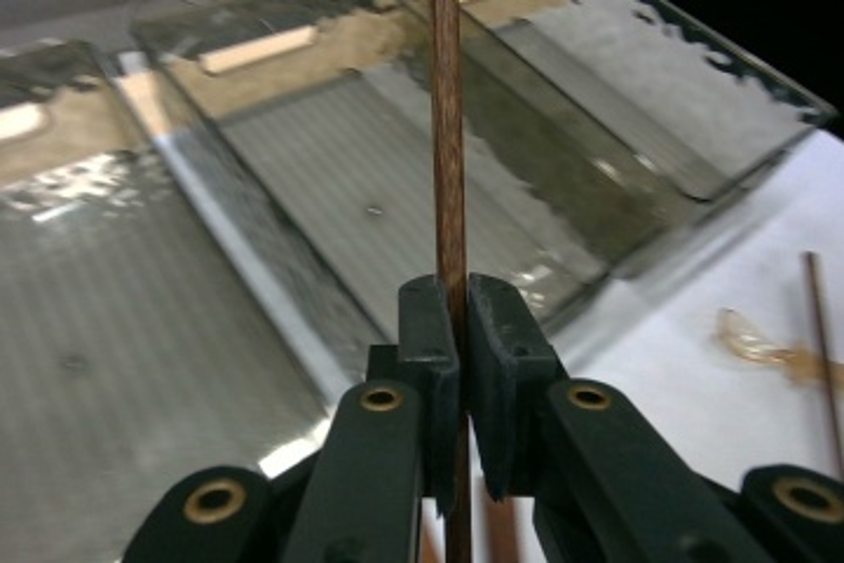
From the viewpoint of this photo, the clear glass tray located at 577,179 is 10.9 inches away.
